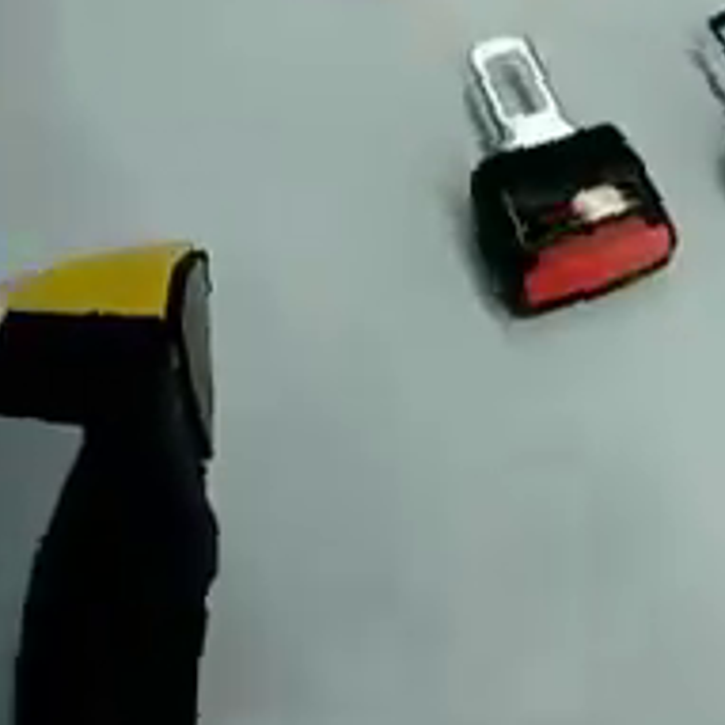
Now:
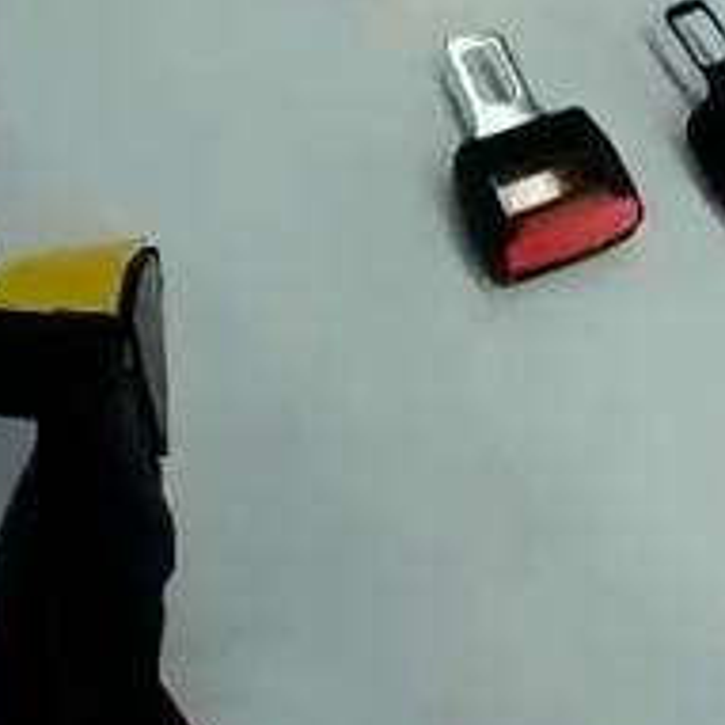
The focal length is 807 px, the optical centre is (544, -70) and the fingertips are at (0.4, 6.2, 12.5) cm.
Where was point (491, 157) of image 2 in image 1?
[512, 176]
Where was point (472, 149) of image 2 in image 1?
[494, 166]
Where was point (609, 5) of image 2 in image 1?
[650, 11]
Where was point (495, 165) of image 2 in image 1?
[513, 185]
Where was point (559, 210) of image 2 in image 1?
[589, 235]
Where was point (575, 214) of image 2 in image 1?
[602, 241]
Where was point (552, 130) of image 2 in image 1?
[580, 148]
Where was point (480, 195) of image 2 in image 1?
[498, 217]
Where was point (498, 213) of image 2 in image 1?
[515, 239]
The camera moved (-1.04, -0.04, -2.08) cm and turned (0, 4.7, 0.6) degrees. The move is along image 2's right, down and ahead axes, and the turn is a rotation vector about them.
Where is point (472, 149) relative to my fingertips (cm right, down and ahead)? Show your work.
Same point in image 1: (494, 166)
Lens distortion: small
Corrected for the turn = (494, 166) rotated by (0, -4.7, -0.6) degrees = (430, 169)
Disparity in x = 430 − 472 = -42 px
Pixels from centre = 430 − 544 = -114 px
Depth = (focal length × move right − pixels from centre × move ahead) ÷ disparity = (807 × (-1.04) − (-114) × (-2.08)) ÷ (-42) = (-839.28 − 237.12) ÷ (-42) = -1076.4 ÷ (-42) = 25.6 cm
Right of the camera ≈ -2.4 cm
Down from the camera ≈ 7.2 cm
Offset = (right, down, depth) − fingertips = (-2.4, 7.2, 25.6) − (0.4, 6.2, 12.5) = (-2.8, 1.0, 13.1) cm
Would closing now pinch that exact spot? no
